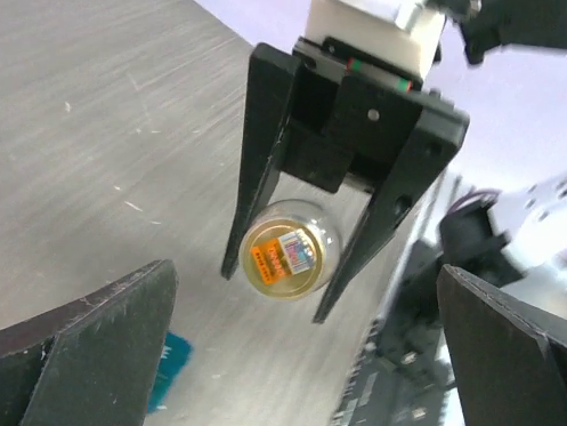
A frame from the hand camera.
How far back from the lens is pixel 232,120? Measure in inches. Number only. 23
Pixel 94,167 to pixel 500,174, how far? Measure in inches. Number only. 23
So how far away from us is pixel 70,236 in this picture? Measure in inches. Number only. 15
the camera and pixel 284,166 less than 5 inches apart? no
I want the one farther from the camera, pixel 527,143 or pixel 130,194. pixel 527,143
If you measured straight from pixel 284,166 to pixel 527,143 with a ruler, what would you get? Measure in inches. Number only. 21
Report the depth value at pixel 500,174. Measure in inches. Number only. 27
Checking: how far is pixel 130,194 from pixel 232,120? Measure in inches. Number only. 7
